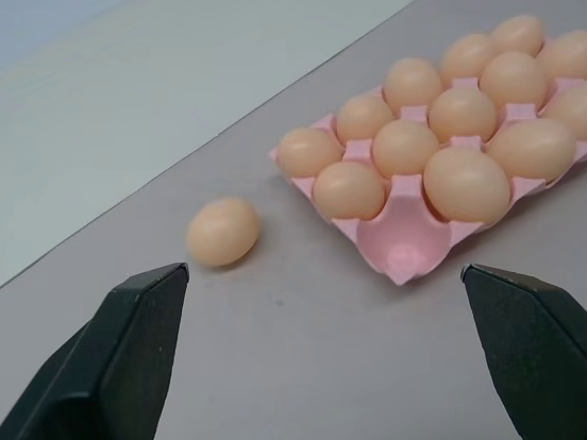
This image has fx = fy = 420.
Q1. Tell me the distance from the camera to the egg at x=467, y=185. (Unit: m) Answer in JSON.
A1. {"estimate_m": 0.215}

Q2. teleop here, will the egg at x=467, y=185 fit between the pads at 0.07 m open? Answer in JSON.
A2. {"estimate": true}

